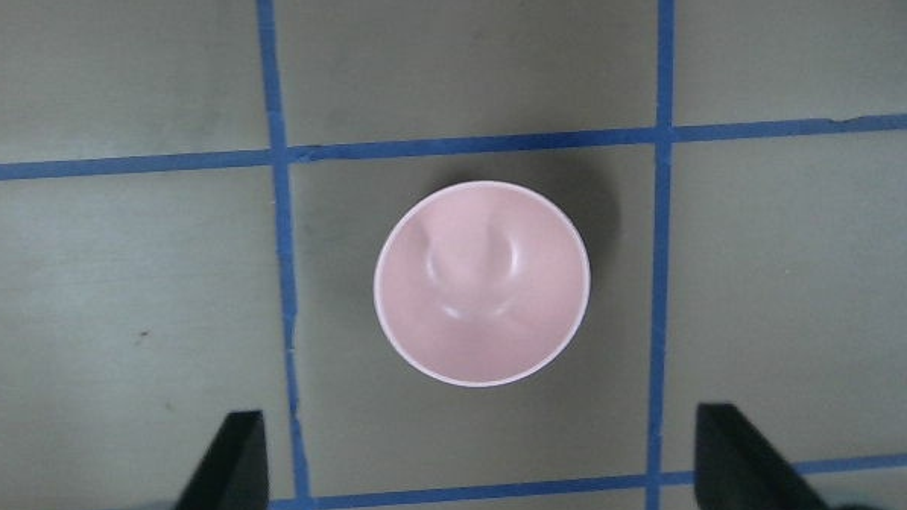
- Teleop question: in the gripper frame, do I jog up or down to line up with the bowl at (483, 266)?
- Down.
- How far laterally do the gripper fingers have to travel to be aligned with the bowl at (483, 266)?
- Right by 2.3 centimeters.
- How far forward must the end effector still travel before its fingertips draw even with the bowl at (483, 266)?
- 27.8 centimeters.
